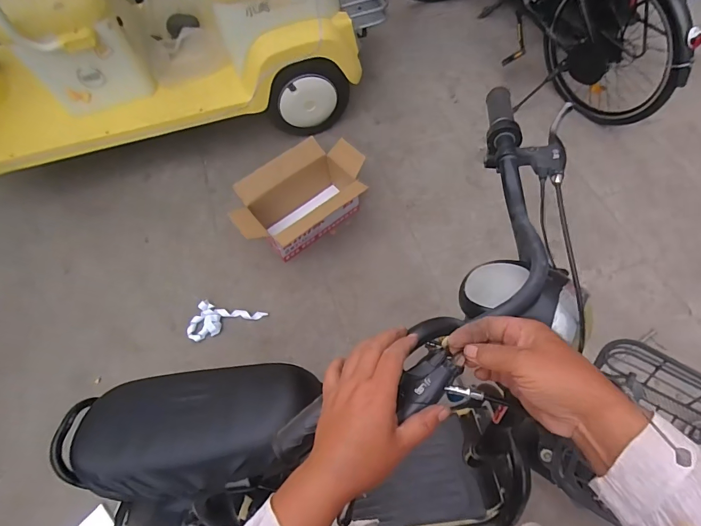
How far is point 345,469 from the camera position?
1.027 feet

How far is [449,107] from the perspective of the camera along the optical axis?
1.95 metres

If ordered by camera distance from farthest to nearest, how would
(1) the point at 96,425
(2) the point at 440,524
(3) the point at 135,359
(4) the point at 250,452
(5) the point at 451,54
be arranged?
1. (5) the point at 451,54
2. (3) the point at 135,359
3. (2) the point at 440,524
4. (1) the point at 96,425
5. (4) the point at 250,452

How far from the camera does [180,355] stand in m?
1.45

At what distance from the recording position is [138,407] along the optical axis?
71.5cm

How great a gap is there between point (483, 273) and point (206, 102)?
1715mm

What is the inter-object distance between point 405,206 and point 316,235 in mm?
415

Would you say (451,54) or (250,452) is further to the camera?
(451,54)

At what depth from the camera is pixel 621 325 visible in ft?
4.69

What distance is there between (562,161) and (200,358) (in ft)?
4.45

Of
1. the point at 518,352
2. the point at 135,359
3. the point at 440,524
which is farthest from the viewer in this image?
the point at 135,359

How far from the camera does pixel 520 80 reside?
2.22 m

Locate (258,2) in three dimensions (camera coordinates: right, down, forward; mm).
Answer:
(-353, -1002, 1490)

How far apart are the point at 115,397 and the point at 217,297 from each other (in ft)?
3.00

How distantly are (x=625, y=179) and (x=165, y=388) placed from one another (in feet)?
6.41

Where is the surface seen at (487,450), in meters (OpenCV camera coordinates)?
(0.312, 0.426, 0.883)

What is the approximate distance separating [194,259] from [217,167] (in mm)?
521

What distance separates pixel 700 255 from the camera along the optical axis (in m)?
1.50

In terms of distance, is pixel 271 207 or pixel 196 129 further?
pixel 196 129

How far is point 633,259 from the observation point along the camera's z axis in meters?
1.56

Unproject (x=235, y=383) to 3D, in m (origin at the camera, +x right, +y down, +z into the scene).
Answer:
(-0.210, 0.220, 0.709)

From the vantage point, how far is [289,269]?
163.9cm

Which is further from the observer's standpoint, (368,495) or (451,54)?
(451,54)
